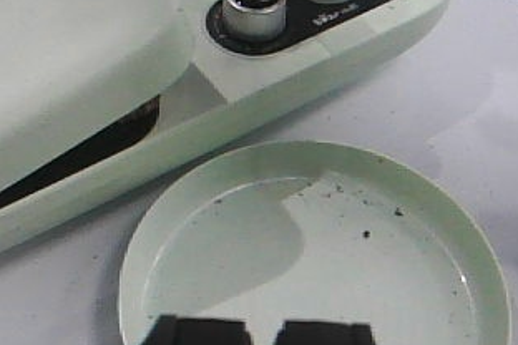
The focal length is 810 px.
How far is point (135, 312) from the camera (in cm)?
37.9
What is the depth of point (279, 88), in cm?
41.8
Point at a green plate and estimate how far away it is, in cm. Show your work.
Location: (281, 231)
Opposite edges: (144, 218), (509, 331)
Size in the image = √((509 - 144)² + (331 - 218)²) = 382 px
Actual size ≈ 18.3 cm
Depth = focal length · actual size / size in the image = 810 · 18.3 / 382 = 38.8 cm
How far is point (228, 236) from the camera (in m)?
0.418
